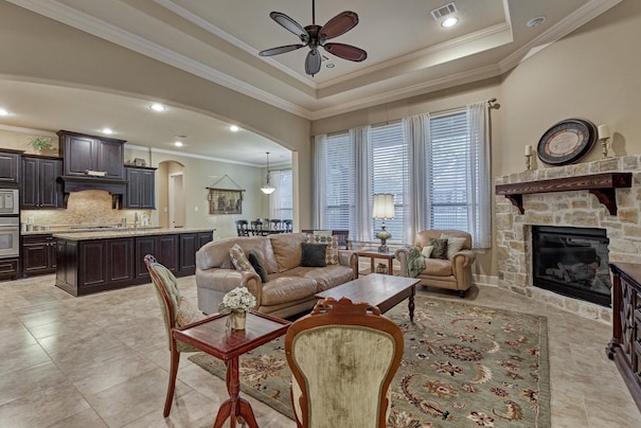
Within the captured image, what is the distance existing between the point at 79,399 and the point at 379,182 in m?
5.02

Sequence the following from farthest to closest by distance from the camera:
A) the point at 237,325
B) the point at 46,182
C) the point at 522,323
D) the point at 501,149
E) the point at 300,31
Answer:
1. the point at 46,182
2. the point at 501,149
3. the point at 522,323
4. the point at 300,31
5. the point at 237,325

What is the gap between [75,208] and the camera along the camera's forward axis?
735cm

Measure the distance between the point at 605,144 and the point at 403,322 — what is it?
9.61 feet

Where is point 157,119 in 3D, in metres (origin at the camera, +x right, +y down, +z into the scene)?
(-3.28, -1.90, 6.12)

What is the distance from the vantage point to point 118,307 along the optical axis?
13.5 ft

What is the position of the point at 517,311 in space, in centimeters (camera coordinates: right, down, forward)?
(234, 117, 377)

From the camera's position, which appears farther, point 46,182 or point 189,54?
point 46,182

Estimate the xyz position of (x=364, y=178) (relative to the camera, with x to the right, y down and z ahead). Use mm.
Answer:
(842, -681, 5935)

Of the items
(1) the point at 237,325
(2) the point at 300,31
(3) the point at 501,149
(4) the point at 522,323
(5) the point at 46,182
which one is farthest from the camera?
(5) the point at 46,182

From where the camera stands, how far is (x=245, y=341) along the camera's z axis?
64.9 inches

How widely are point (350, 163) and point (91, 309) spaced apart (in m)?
4.75

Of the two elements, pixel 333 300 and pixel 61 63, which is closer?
pixel 333 300

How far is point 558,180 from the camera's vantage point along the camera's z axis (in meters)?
3.70

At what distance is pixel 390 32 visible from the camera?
4.07 m

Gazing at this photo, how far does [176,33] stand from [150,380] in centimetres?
355

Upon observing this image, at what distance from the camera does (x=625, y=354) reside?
94.6 inches

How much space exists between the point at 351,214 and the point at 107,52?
443 centimetres

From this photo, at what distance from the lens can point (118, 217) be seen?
26.5 ft

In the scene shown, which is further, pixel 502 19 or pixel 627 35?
pixel 502 19

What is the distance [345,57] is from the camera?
3.30 metres

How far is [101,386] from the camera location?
7.35ft

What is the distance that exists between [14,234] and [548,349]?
863 centimetres
